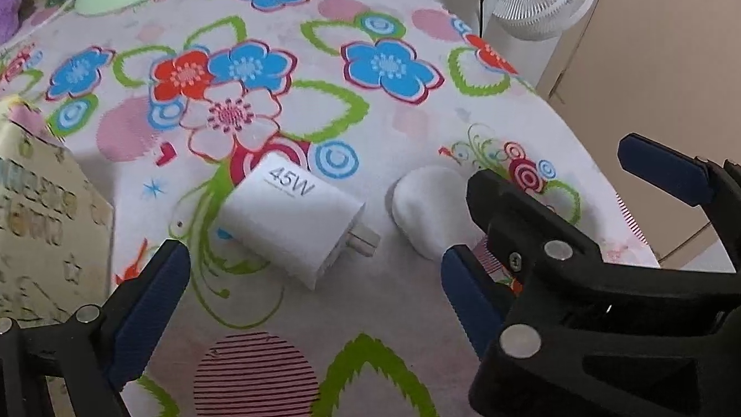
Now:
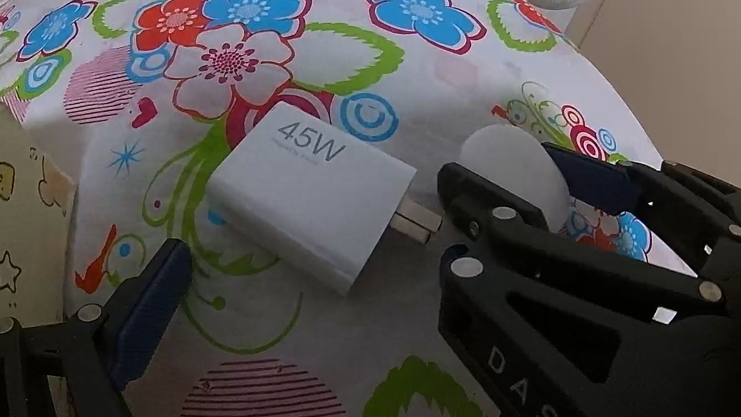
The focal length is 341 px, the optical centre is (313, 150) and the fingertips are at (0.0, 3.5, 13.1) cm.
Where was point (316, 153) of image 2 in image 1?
[294, 190]
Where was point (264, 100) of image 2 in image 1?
[258, 147]
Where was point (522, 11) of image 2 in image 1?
[481, 58]
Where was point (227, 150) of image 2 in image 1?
[231, 186]
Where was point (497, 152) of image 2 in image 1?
[423, 189]
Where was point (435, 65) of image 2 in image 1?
[393, 116]
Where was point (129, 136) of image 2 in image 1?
[155, 172]
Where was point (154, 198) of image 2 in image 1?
[177, 220]
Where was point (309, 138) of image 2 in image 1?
[290, 179]
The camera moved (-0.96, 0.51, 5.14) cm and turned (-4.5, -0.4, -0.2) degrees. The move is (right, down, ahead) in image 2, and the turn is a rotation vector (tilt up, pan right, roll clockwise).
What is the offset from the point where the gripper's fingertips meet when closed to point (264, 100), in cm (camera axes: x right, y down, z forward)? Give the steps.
In image 1: (258, 147)
Lens distortion: small
Without the rotation = (258, 147) rotated by (4.5, 0.4, 0.2) degrees = (260, 120)
Shift in y = 120 - 100 = 20 px
Pixels from centre = 120 - 150 = -30 px
Depth = (focal length * move down - pixels from centre * move ahead) / shift = (341 * 0.51 - (-30) * 5.14) / 20 = (173.91 - (-154.2)) / 20 = 328.11 / 20 = 16.4 cm
Right of the camera = (x - centre x) * depth / focal length = (264 - 313) * 16.4 / 341 = -2.4 cm
Down from the camera = (y - centre y) * depth / focal length = (100 - 150) * 16.4 / 341 = -2.4 cm
Offset = (right, down, depth) - fingertips = (-2.4, -2.4, 16.4) - (0.0, 3.5, 13.1) = (-2.4, -5.9, 3.3) cm
Between the fingers? no
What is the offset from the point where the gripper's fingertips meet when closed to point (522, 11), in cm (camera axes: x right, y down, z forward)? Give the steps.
In image 1: (481, 58)
Lens distortion: too large to triangulate
Depth: about 21.8 cm
Right of the camera: about 16.6 cm
Down from the camera: about -11.0 cm
Offset = (right, down, depth) - fingertips = (16.6, -11.0, 21.8) - (0.0, 3.5, 13.1) = (16.6, -14.5, 8.7) cm
Between the fingers? no
